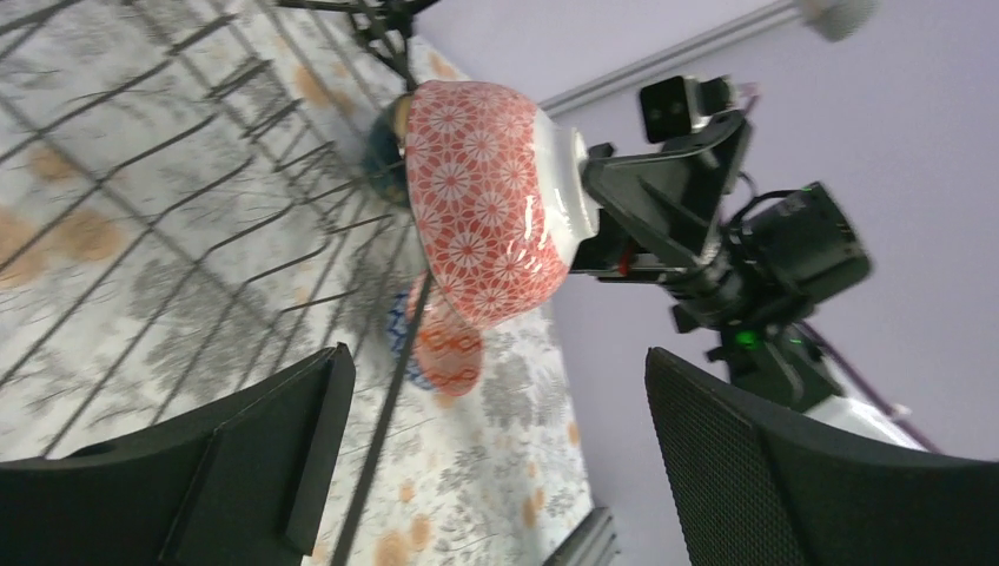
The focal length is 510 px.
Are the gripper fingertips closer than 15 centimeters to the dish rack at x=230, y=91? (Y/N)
N.
